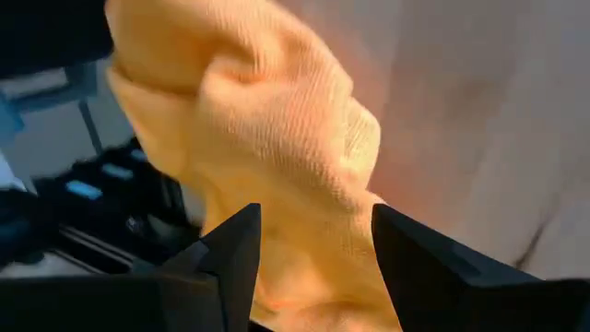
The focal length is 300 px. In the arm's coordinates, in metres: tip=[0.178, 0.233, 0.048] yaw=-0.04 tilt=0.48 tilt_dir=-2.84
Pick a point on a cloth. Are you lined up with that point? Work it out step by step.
Cloth: at (295, 138)
Going straight down, the gripper lands at: (338, 194)
Offset right in the image ≈ -0.018 m
Offset up in the image ≈ 0.022 m
Image right, in the arm's axes = (cos(yaw), sin(yaw)) = (cos(-0.04), sin(-0.04)) = (0.999, -0.040)
Image up, in the arm's axes = (-sin(yaw), cos(yaw)) = (0.040, 0.999)
Move = offset right × image right + offset up × image up = -0.018 × (0.999, -0.040) + 0.022 × (0.040, 0.999) = (-0.017, 0.023) m
New position = tip + move = (0.178, 0.233) + (-0.017, 0.023) = (0.161, 0.256) m
Distance to move = √((-0.017)² + 0.023²) = 0.029 m
Lined up (within 0.02 m)? 0.029 ≥ 0.02, so no
